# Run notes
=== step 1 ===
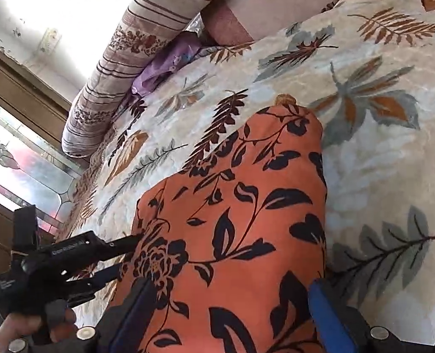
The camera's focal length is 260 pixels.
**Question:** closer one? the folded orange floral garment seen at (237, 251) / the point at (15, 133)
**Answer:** the folded orange floral garment seen at (237, 251)

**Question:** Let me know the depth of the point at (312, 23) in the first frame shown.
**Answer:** 41.7 cm

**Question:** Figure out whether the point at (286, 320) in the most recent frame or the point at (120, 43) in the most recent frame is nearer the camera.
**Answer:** the point at (286, 320) in the most recent frame

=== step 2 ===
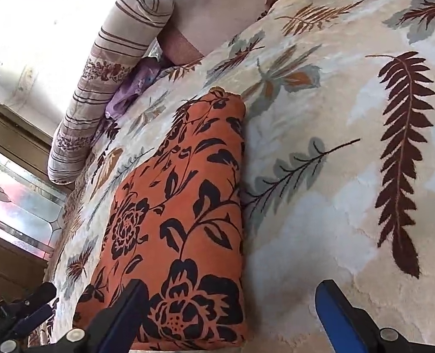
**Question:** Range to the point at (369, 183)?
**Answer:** 16.4 cm

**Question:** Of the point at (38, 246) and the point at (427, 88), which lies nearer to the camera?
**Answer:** the point at (427, 88)

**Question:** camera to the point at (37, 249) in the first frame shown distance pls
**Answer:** 21.3 cm

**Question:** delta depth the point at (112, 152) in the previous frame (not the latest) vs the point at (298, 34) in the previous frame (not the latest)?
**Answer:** 27.5 cm

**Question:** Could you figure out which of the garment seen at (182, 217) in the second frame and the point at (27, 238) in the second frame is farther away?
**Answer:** the point at (27, 238) in the second frame

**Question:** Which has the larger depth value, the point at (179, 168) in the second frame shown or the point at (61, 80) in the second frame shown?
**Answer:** the point at (61, 80) in the second frame shown

